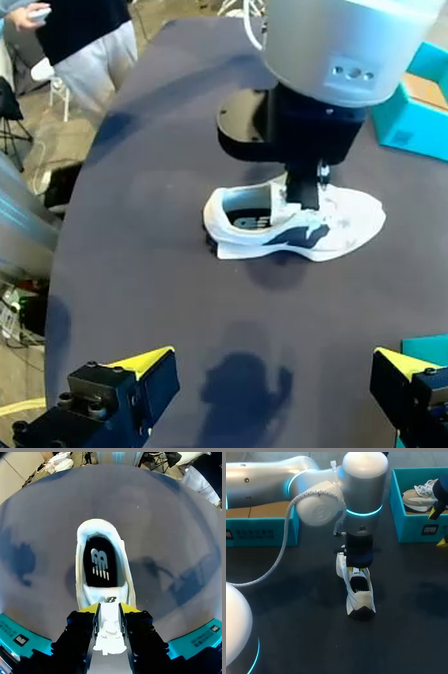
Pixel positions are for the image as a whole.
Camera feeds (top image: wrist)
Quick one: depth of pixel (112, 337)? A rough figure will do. 40 cm
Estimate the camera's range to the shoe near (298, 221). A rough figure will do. 35 cm
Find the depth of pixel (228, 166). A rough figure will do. 50 cm
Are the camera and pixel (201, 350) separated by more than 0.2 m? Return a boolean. True
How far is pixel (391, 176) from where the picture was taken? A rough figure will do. 47 cm
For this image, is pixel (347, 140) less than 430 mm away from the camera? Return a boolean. True
